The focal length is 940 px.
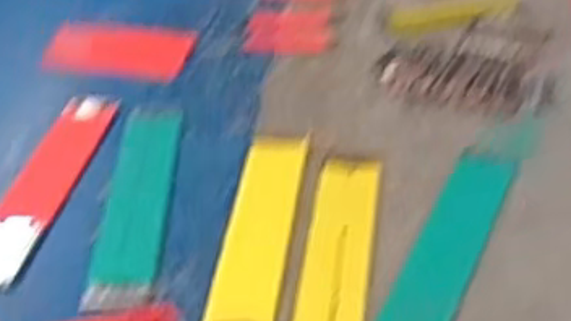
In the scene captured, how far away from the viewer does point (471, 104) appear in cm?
134.4

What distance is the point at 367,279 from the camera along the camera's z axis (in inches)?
43.35

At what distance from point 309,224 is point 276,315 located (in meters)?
0.15

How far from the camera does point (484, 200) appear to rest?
3.793 ft

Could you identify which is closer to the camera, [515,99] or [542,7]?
[515,99]

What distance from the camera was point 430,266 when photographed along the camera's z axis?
107.3 centimetres

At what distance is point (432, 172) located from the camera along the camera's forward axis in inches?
48.29

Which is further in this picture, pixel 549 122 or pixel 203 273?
pixel 549 122

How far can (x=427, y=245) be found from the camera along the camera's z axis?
1108 millimetres

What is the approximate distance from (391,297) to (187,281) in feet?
0.78

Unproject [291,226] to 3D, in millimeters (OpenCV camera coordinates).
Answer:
(7, 82, 1174)

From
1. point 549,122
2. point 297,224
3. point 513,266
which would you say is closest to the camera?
point 513,266

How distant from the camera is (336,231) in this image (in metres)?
1.17

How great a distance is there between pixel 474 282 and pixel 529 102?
0.41 m

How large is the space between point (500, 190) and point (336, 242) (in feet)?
0.71

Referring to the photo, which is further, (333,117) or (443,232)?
(333,117)

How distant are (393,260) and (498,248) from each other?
13.1 centimetres

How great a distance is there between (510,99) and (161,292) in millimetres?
587

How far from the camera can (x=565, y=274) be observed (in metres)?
1.04

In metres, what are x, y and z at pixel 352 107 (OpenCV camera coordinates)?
(0.098, -0.076, 1.355)

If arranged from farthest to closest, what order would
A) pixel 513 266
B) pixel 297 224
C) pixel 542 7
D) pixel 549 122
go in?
pixel 542 7 → pixel 549 122 → pixel 297 224 → pixel 513 266

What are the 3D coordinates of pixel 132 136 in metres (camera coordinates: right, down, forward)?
(-0.211, -0.033, 1.320)

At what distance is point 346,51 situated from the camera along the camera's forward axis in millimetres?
1501
